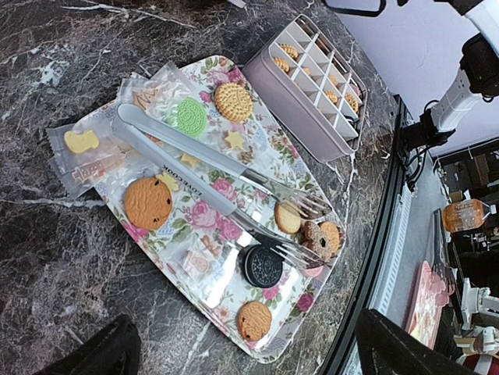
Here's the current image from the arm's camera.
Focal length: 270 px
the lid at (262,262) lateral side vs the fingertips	Right.
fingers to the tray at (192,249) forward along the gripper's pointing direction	12.5 cm.
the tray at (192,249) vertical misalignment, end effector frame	Down: 5.5 cm.
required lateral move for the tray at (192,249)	Left.
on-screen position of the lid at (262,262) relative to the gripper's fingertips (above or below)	Above.
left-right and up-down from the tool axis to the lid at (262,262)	Right: 1.6 cm; down: 8.7 cm.
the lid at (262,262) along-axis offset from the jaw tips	14.8 cm.
